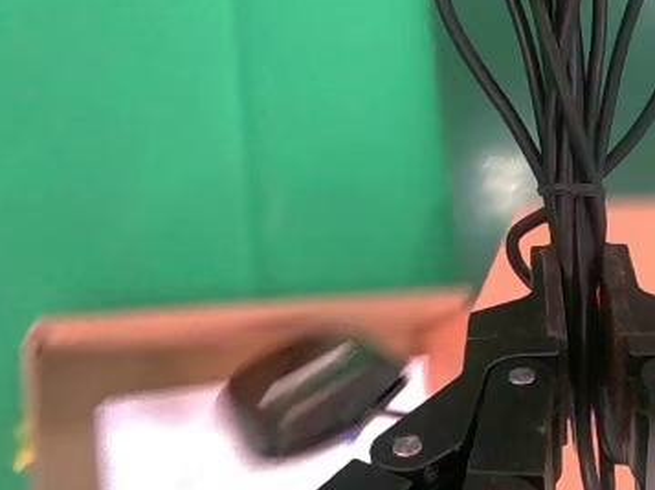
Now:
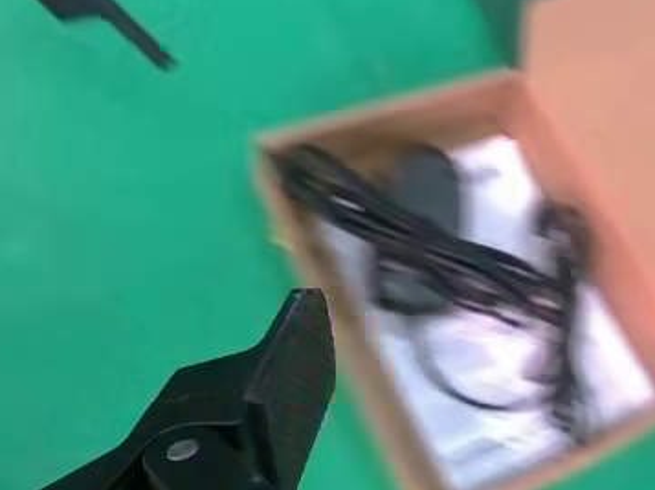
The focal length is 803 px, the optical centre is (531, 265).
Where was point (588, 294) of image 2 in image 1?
out of view
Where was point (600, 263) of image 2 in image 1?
out of view
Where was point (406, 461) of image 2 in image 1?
out of view
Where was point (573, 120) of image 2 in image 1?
hidden
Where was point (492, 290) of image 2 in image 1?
out of view
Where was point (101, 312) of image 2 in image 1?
out of view
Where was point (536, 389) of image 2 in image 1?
out of view
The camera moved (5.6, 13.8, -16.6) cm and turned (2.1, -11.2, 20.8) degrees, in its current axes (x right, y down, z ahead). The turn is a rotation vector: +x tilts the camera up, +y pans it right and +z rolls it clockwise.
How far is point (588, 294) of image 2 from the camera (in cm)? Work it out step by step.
Same point in image 1: out of view, so can't triangulate
Depth ≈ 52.2 cm
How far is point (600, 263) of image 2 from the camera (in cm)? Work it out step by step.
Same point in image 1: out of view, so can't triangulate
Depth ≈ 51.1 cm
